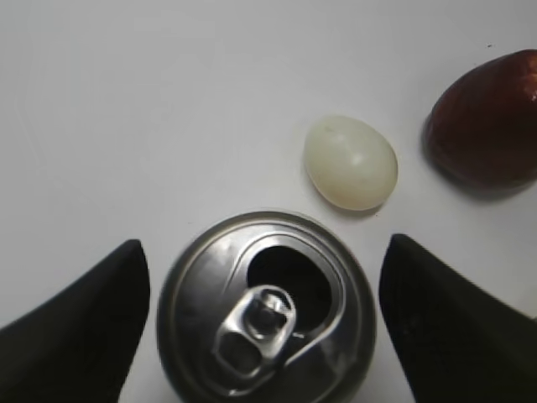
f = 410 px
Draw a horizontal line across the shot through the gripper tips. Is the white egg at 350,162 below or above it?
In the shot, the white egg at 350,162 is above the gripper tips.
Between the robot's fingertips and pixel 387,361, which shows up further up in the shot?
The robot's fingertips are further up in the shot.
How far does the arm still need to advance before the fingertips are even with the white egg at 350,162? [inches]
Roughly 3.0 in.
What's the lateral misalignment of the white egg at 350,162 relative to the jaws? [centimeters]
Looks like 4.0 cm to the right.
